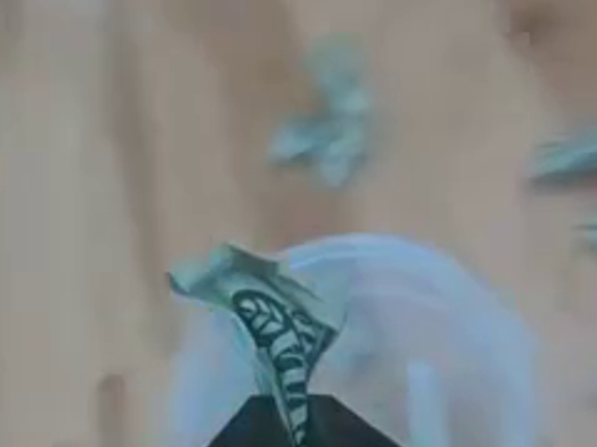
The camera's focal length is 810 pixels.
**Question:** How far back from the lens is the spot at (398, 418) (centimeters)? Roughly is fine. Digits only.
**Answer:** 30

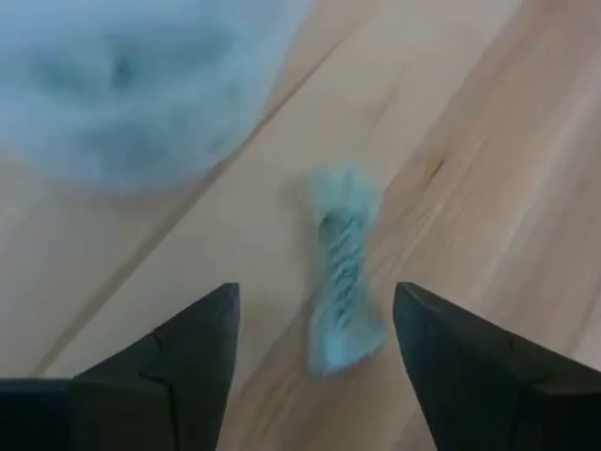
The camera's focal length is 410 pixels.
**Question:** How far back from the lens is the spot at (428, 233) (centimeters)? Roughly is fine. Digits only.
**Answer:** 13

